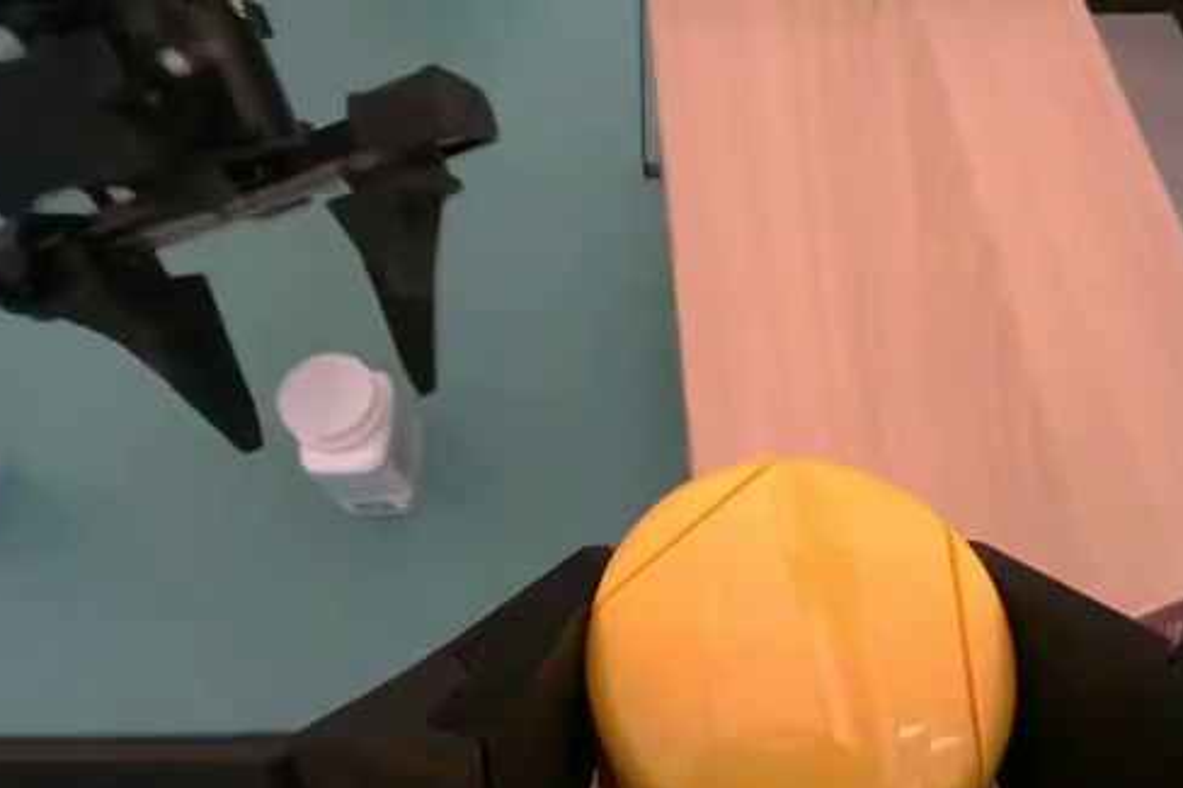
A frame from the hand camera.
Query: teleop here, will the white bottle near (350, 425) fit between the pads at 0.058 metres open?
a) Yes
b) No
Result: a) Yes
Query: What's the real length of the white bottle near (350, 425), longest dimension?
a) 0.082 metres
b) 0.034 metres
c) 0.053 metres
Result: a) 0.082 metres
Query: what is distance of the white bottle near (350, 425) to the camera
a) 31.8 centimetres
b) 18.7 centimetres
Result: a) 31.8 centimetres
